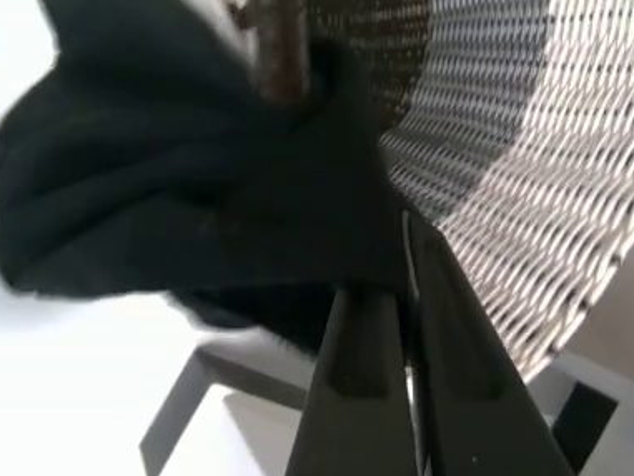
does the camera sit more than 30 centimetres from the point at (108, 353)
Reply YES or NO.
YES
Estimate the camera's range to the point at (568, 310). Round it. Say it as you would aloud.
thirty-two centimetres
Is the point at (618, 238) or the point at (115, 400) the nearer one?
the point at (618, 238)
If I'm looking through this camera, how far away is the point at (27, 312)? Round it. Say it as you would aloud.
sixty-one centimetres
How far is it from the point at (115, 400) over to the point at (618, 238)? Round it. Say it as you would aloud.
sixty centimetres
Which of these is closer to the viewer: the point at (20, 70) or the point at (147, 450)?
the point at (20, 70)
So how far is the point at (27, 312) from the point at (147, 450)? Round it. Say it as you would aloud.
twenty-two centimetres
